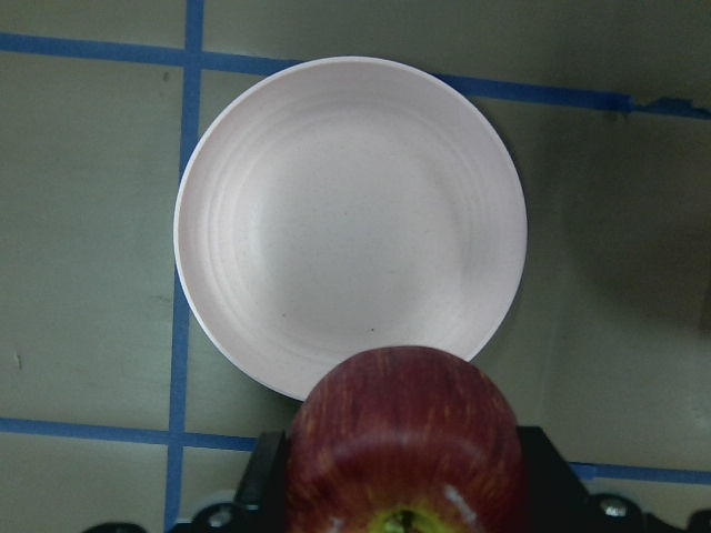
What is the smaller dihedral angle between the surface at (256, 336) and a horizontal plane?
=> about 31°
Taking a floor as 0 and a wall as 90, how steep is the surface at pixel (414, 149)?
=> about 12°
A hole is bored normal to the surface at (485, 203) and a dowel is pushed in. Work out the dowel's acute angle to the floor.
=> about 48°
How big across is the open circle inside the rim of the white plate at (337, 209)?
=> about 0.19 m
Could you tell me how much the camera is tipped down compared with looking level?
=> about 80°
